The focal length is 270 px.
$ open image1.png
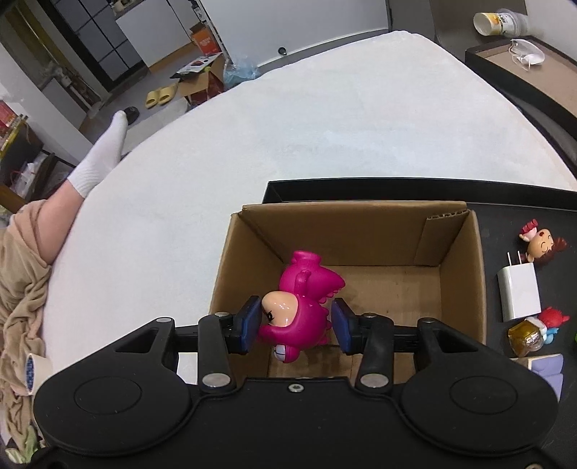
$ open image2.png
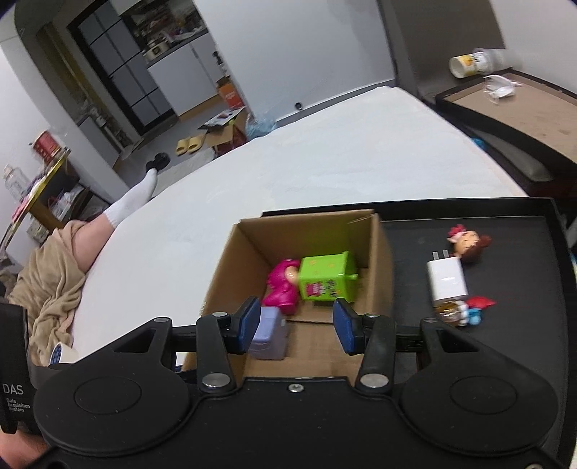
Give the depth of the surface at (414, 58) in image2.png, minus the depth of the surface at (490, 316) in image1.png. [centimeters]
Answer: 35.7 centimeters
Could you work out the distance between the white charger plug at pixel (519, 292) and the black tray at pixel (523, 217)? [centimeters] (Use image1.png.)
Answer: ~9.1 centimeters
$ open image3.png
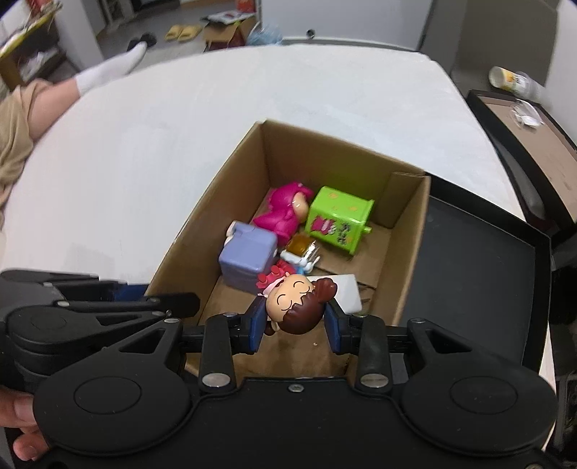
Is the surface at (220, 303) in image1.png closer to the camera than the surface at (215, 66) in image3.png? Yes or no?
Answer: Yes
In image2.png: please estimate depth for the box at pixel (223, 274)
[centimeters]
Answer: ~27.0 centimeters
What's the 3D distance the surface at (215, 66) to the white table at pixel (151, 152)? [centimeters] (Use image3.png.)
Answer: ~23.3 centimeters
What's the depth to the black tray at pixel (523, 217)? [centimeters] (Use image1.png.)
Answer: ~20.7 centimeters
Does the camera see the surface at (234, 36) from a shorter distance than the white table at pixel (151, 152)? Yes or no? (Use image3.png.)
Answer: No
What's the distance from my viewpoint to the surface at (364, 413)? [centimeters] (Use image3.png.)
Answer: ~4.6 centimeters
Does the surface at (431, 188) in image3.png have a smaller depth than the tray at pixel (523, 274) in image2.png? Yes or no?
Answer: No
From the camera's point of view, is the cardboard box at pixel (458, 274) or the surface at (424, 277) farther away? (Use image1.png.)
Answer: The surface at (424, 277)
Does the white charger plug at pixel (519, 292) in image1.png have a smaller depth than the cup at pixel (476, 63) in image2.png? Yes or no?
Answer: Yes
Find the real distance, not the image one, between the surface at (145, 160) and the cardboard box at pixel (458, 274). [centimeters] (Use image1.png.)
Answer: ~52.1 centimeters
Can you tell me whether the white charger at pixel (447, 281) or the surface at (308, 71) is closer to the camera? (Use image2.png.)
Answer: The white charger at pixel (447, 281)
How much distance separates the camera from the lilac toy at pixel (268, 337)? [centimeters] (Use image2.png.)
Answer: ~24.9 centimeters
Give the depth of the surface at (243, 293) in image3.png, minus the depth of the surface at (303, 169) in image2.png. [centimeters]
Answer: -23.8 centimeters
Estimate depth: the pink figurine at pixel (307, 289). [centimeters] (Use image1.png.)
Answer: ~14.1 centimeters
